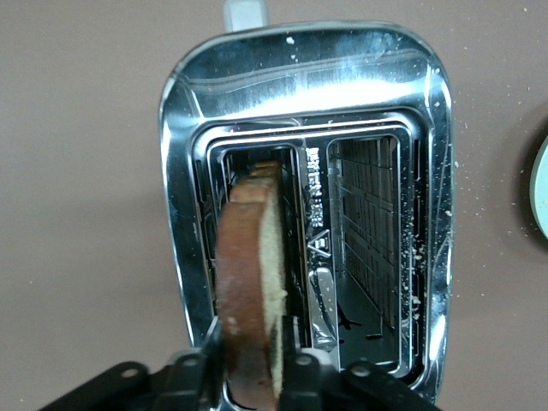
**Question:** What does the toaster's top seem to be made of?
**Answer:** It seems to be made of shiny, polished metal.

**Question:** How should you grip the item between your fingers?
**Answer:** Gently, so it doesn't get crushed.

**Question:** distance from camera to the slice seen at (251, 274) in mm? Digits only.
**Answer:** 127

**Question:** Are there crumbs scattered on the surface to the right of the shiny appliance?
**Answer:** Yes, there are.

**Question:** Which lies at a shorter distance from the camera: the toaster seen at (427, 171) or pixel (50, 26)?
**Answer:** toaster seen at (427, 171)

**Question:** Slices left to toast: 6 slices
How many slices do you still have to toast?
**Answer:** 6 slices

